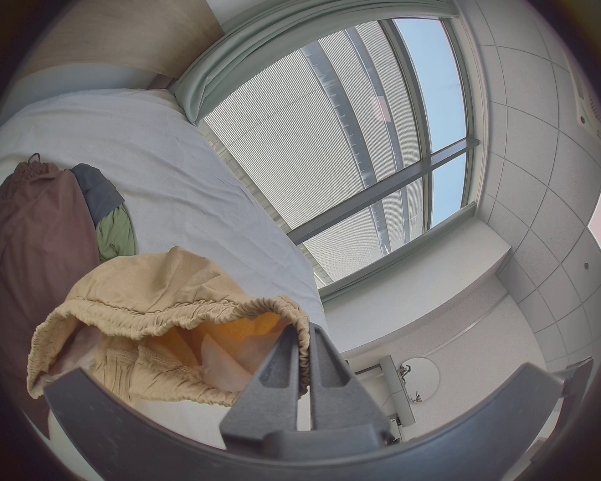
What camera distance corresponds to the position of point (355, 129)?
1.107 m

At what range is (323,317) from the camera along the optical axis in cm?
124.6

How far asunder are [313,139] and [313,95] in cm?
32.9

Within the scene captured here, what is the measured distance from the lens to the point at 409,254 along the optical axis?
1941 millimetres

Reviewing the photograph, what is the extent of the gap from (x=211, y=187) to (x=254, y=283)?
0.504m

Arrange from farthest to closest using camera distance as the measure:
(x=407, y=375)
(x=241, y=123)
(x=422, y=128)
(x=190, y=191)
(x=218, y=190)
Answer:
(x=407, y=375), (x=422, y=128), (x=241, y=123), (x=218, y=190), (x=190, y=191)

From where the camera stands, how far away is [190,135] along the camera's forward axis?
694mm

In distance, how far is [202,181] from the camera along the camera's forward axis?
0.653m

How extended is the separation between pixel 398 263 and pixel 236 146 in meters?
2.258

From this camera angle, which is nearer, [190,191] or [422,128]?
[190,191]

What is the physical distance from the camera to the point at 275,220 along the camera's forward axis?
1552 mm

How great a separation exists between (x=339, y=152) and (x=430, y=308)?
197.0cm

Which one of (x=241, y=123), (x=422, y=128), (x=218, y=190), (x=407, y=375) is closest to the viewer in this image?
(x=218, y=190)

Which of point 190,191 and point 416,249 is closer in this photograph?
point 190,191

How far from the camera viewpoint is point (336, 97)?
918 mm

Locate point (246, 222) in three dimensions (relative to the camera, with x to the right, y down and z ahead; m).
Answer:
(-0.300, -0.101, 0.888)

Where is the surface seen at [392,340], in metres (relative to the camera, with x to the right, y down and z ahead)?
(1.371, 1.469, 1.955)

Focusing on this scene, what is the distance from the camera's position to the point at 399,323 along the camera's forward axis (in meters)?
1.601

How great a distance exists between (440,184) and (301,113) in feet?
5.976

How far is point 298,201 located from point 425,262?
183.8cm

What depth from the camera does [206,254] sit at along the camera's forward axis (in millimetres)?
498

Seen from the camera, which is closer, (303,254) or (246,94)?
(246,94)

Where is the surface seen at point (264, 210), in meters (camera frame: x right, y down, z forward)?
(-0.286, -0.242, 1.263)
